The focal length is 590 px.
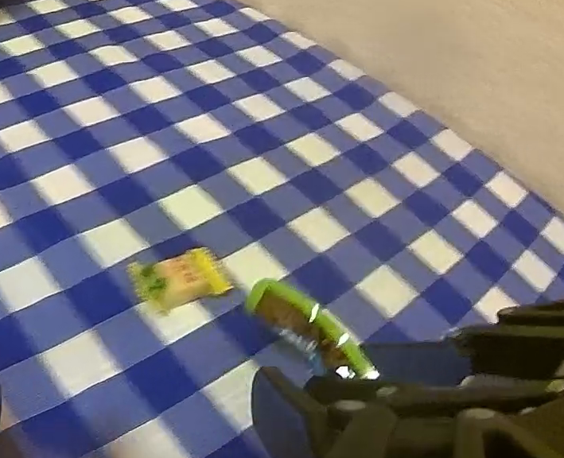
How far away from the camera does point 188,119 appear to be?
15.99 inches

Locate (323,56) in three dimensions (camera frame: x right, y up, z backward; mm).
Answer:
(41, 151, -510)

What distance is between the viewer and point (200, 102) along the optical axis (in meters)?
0.423

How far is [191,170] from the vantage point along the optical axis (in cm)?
37.1

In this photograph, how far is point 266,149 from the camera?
0.403m

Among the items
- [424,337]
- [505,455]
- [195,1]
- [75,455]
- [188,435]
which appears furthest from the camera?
[195,1]

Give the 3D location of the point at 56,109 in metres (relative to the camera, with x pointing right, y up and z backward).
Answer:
(-0.154, 0.084, -0.384)

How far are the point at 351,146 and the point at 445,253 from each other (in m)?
0.107

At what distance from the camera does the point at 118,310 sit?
0.284 meters

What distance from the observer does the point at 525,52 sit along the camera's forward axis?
0.408 meters

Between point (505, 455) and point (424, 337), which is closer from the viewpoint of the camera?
point (505, 455)

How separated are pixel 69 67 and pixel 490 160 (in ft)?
1.116

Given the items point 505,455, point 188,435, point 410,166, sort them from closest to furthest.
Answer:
point 505,455 < point 188,435 < point 410,166

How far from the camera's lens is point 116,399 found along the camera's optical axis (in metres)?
0.250

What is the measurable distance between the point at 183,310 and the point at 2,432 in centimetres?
10.9

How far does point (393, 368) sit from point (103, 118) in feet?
0.854

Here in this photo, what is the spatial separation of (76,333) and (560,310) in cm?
21.9

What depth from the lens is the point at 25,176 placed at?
0.333m

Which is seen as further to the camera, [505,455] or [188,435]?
[188,435]

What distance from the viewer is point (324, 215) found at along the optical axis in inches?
14.56

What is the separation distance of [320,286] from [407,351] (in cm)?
9.7

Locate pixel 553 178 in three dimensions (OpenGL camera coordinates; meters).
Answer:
(0.218, 0.039, -0.434)
